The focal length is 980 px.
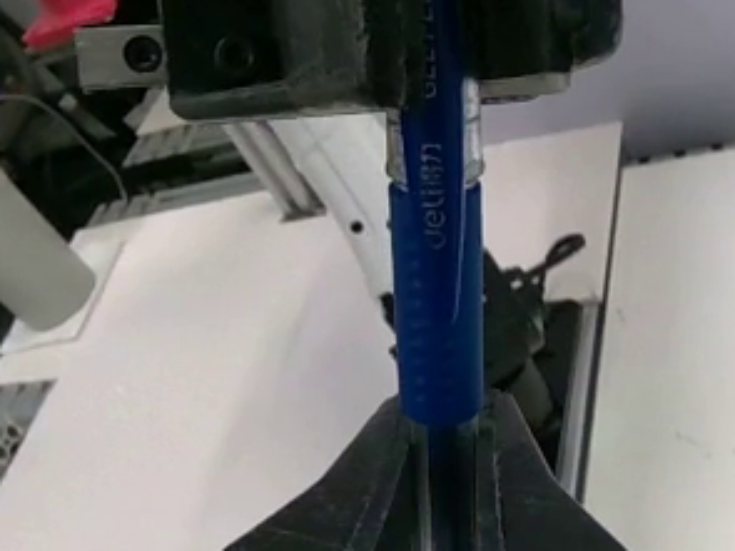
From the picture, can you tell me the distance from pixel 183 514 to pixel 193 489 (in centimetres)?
2.1

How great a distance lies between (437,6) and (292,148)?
1.387 feet

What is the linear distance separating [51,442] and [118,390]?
0.068m

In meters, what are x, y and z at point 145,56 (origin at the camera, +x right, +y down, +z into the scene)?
(-0.039, -0.039, 0.179)

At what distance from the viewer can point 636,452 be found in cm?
57.5

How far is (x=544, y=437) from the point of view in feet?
1.953

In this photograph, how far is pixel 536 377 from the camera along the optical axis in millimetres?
576

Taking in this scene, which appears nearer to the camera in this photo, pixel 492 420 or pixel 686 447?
pixel 492 420

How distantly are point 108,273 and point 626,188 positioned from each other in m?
0.524

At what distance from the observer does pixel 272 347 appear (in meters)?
0.800

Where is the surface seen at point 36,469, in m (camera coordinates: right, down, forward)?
(-0.267, 0.159, 0.830)

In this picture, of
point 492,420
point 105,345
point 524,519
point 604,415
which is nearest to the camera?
point 524,519

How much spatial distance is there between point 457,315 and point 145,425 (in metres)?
0.726

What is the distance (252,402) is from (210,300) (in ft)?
0.492

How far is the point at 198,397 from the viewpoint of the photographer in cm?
79.9

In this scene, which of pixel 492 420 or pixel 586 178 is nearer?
pixel 492 420

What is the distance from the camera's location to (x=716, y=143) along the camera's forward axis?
0.771 meters

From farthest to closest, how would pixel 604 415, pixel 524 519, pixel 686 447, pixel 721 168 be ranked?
1. pixel 721 168
2. pixel 604 415
3. pixel 686 447
4. pixel 524 519

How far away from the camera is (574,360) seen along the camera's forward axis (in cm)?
63.2

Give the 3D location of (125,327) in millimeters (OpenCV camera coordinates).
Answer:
(-216, 48, 918)

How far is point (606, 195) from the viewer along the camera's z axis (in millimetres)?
735

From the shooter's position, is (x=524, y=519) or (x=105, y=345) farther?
(x=105, y=345)

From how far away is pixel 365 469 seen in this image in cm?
10.9
